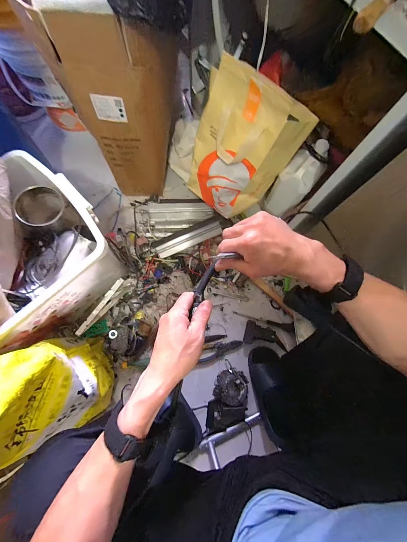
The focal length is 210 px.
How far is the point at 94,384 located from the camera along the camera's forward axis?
54.3cm

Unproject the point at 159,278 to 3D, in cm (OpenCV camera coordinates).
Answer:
(-16.7, 2.9, 81.1)

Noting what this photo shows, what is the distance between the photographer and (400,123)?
36.5 cm

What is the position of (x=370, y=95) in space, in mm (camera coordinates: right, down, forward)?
(487, -514, 617)

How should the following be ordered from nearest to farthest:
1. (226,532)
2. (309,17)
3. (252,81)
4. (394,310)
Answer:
(394,310), (226,532), (252,81), (309,17)

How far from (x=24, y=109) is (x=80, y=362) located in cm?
114.1

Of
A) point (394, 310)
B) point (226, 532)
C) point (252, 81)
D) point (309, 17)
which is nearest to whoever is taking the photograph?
point (394, 310)

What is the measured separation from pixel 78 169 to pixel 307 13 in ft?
3.334

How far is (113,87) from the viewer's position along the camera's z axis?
52.1 centimetres

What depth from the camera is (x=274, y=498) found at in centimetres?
32.9

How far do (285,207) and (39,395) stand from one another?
2.635ft

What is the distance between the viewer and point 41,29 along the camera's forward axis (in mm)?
434

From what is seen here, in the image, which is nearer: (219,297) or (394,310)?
(394,310)

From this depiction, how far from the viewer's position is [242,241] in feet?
0.927

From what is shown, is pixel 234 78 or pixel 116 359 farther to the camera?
pixel 116 359

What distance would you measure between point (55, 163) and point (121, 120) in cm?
64.6

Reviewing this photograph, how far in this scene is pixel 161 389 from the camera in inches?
10.34

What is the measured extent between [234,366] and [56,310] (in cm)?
57.9

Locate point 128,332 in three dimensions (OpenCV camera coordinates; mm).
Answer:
(-259, 214, 732)

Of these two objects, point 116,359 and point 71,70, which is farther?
point 116,359

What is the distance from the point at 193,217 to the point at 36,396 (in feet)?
2.221

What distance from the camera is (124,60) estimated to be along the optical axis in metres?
0.477

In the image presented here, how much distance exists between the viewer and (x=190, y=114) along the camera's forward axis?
3.324 ft
